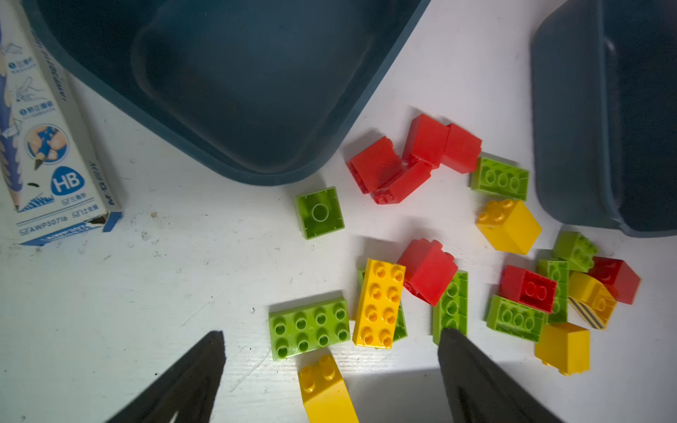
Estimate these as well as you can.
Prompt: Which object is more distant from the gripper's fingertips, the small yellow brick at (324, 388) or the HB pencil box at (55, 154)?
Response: HB pencil box

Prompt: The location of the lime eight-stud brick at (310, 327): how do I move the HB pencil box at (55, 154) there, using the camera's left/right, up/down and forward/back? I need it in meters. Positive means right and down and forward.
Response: (0.152, 0.121, 0.046)

